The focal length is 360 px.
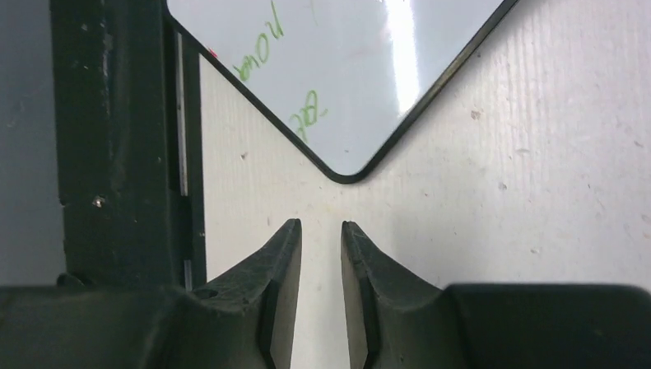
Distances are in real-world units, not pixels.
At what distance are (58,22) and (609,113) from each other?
435 millimetres

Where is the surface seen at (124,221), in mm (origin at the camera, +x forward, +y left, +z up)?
(302, 171, -32)

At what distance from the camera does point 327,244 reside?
23.6 centimetres

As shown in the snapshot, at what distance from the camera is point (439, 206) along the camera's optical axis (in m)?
0.210

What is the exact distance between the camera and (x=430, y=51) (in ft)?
0.691

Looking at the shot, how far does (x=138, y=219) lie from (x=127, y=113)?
0.294ft

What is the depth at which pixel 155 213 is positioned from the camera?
292mm

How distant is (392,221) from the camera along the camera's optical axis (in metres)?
0.220

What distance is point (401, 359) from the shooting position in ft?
0.180

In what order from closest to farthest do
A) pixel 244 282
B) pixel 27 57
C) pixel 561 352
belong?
pixel 561 352 → pixel 244 282 → pixel 27 57

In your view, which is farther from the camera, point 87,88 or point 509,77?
point 87,88

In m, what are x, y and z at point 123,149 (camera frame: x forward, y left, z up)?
(0.301, 0.171, 0.030)

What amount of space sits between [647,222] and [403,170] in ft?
0.403

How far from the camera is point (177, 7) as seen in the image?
281 millimetres

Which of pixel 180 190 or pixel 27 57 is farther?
pixel 27 57

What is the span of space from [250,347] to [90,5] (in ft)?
1.203

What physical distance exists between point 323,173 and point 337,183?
0.012m

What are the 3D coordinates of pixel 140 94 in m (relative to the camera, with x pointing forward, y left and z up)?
(0.294, 0.153, 0.074)

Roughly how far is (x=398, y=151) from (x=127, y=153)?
227 millimetres

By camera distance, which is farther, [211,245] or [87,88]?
[87,88]

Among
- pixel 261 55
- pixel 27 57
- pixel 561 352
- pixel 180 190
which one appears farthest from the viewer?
pixel 27 57

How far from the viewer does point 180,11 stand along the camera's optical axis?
280 millimetres

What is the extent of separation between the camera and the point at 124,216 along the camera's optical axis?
0.302m
